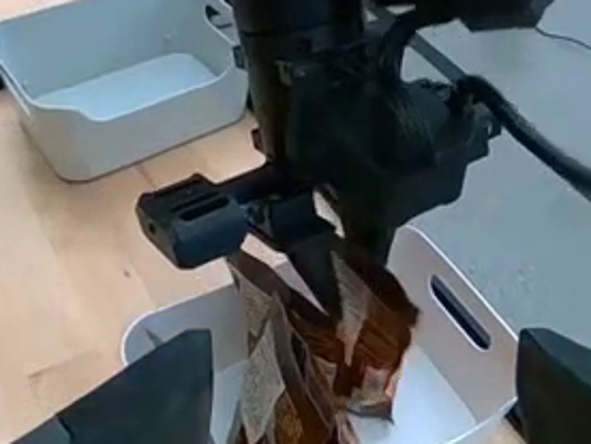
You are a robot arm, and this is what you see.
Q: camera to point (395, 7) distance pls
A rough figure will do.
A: About 27 cm.
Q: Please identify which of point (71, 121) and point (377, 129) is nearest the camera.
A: Point (377, 129).
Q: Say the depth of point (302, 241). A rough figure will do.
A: About 32 cm.
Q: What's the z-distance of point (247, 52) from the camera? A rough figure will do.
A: About 30 cm.
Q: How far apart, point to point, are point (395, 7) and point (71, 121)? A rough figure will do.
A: About 32 cm.
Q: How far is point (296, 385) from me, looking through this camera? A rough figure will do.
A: About 31 cm.
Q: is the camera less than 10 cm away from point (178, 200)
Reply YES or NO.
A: NO.
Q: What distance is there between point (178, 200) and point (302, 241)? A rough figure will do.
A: About 6 cm.
